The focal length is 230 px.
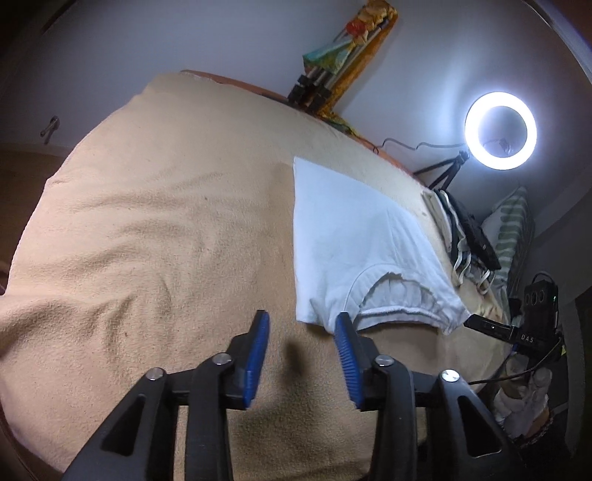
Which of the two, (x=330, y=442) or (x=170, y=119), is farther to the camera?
(x=170, y=119)

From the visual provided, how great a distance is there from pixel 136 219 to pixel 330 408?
0.21 meters

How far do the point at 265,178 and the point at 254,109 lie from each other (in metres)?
0.17

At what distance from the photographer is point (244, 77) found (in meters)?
0.39

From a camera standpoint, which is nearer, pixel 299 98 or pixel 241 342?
pixel 241 342

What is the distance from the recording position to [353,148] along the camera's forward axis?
437 millimetres

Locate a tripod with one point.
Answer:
[500, 136]

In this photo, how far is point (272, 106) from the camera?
1.160 feet

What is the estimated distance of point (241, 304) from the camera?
15.7 centimetres

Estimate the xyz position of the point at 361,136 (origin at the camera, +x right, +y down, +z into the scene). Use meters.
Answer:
(0.176, -0.325, 0.548)

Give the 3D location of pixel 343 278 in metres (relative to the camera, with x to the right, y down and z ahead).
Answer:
(0.040, 0.021, 0.194)

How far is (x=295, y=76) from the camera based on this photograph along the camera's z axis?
404mm

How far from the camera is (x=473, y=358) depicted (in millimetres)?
292

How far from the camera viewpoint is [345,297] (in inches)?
7.12

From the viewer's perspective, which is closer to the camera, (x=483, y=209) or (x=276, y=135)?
(x=276, y=135)

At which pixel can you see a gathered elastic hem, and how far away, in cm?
(404, 312), 20.7 cm

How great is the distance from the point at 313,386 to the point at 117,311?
0.483 feet

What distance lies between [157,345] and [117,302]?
0.04m

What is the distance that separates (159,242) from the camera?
0.474 ft
